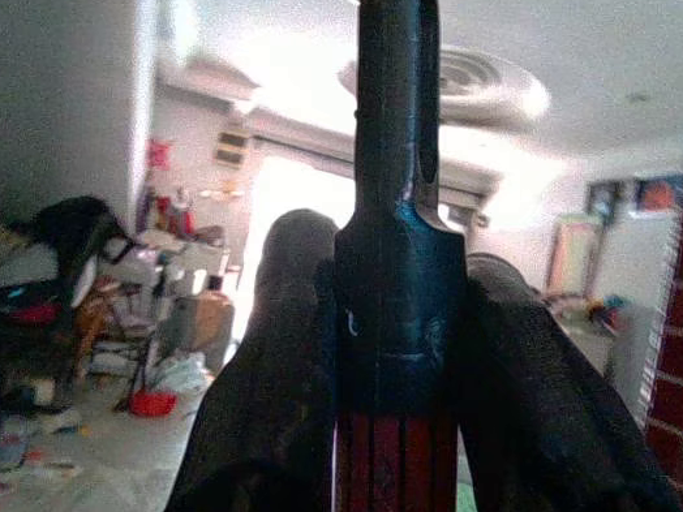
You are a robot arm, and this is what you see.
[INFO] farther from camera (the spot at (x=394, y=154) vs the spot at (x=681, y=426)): The spot at (x=681, y=426)
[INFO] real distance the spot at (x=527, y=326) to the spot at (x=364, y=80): 0.043 meters
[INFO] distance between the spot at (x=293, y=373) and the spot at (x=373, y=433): 0.025 meters
